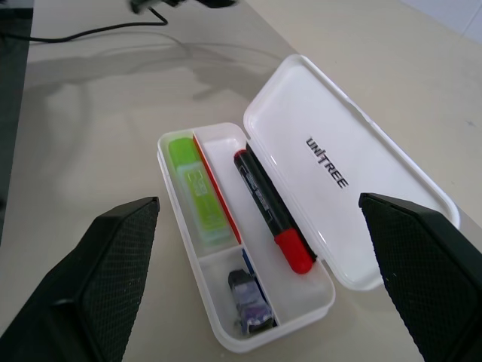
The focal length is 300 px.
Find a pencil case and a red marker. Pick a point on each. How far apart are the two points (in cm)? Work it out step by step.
Pencil case: pixel (302, 250), depth ~ 21.6 cm
Red marker: pixel (273, 214), depth ~ 23.5 cm
Offset across the image ~ 3.1 cm
Depth offset = 23.5 - 21.6 = 1.9 cm
Straight-line distance = sqrt(offset across the image**2 + depth offset**2) = sqrt(3.1**2 + 1.9**2) = 3.6 cm
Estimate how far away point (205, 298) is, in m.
0.20
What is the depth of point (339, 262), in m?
0.21
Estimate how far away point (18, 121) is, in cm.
30.3
